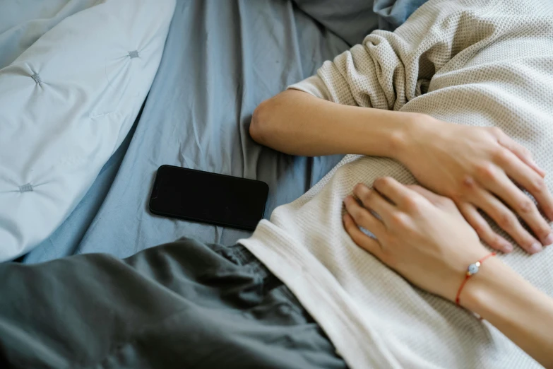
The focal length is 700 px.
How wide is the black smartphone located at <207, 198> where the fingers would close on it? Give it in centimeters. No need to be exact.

Looks like 6 cm.

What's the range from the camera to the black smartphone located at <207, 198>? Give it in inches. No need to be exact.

The depth is 35 in.

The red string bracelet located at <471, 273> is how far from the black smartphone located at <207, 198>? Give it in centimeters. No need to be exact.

I'd say 34 cm.

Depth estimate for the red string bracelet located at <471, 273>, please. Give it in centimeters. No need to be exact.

It's 71 cm away.

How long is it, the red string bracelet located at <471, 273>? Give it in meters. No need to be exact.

That's around 0.06 m.

